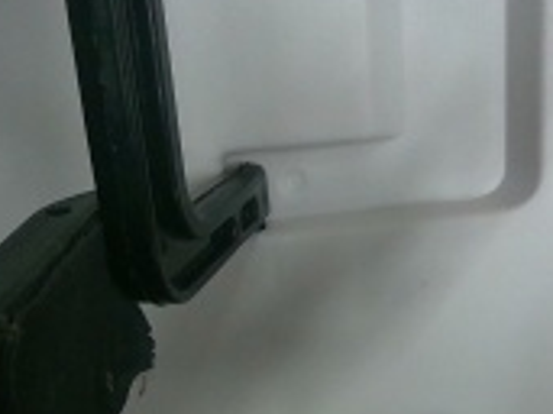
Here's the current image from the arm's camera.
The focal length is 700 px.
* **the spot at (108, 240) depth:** 8 cm
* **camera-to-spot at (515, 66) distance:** 13 cm
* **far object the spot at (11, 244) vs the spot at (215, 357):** The spot at (215, 357)
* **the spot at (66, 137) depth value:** 12 cm
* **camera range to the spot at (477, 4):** 12 cm
